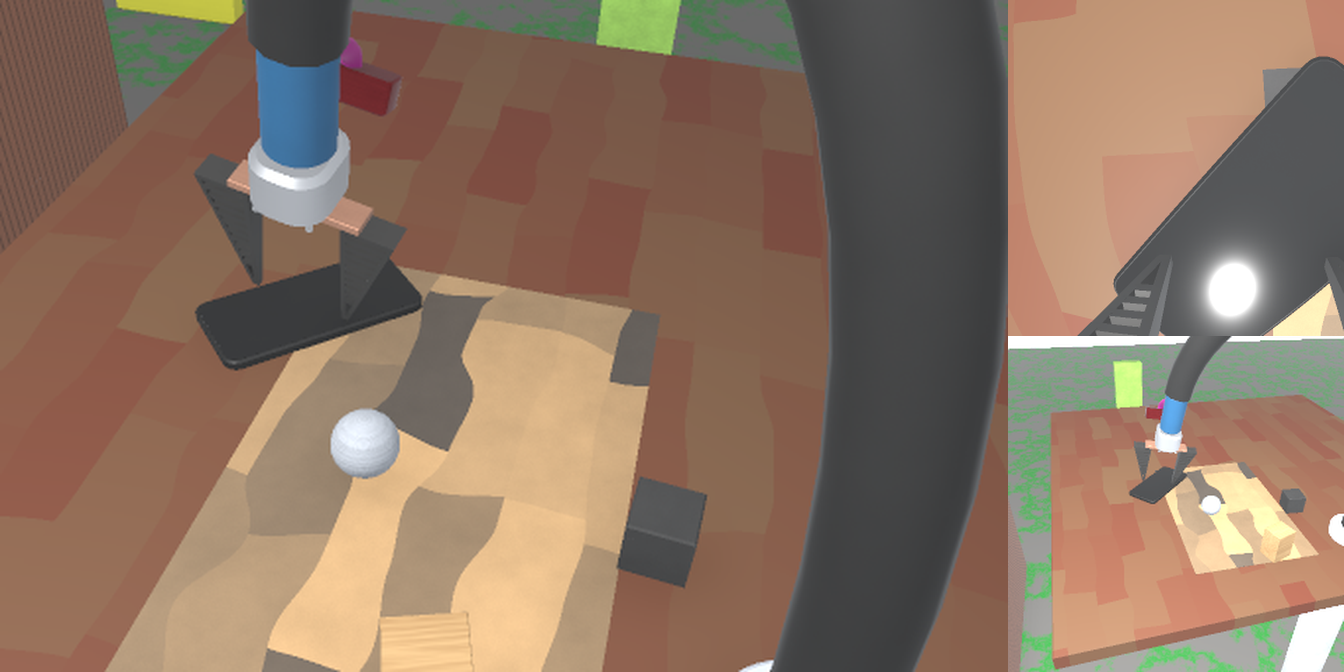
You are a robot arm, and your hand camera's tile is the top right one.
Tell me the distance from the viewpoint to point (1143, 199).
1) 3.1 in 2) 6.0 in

2

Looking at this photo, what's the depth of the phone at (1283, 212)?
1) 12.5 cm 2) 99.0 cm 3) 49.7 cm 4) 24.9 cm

1

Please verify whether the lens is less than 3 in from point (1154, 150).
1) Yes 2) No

2

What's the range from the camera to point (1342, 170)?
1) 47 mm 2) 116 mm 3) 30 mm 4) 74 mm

2

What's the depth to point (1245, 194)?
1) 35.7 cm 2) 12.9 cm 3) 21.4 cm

2

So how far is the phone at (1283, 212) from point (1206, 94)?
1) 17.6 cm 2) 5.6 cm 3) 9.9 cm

2

